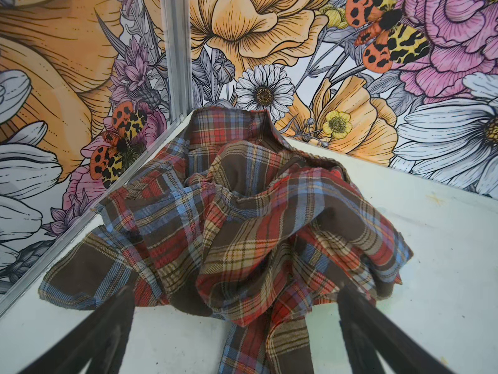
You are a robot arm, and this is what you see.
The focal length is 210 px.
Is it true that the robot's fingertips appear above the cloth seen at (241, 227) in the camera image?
No
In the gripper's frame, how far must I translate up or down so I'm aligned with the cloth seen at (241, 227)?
28 mm down
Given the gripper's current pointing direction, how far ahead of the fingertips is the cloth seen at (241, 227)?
Roughly 84 mm
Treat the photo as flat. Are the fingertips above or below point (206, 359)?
Above
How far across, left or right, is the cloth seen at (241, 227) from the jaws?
6 mm to the right
